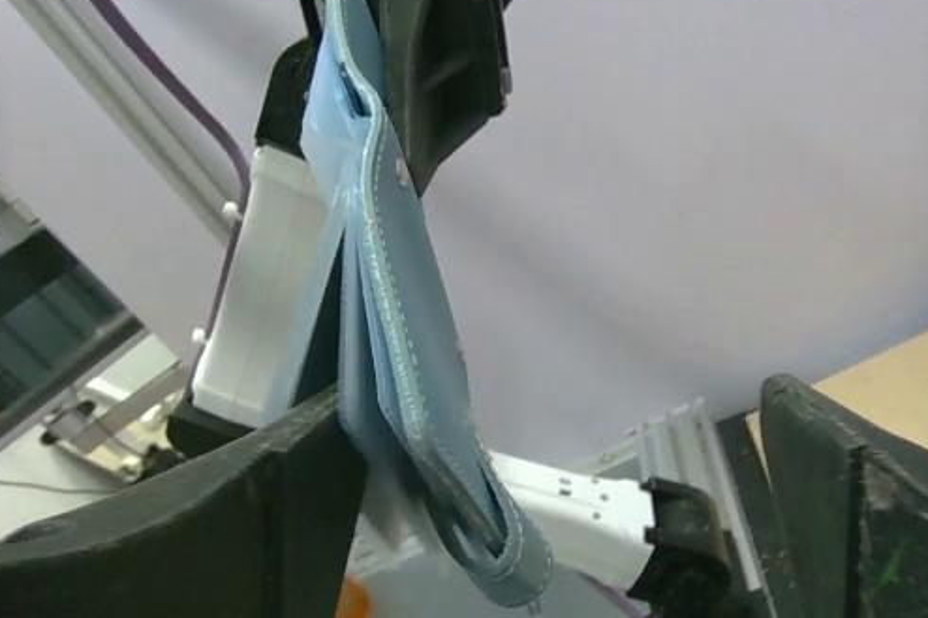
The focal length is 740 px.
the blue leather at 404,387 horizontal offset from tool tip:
25 millimeters to the left.
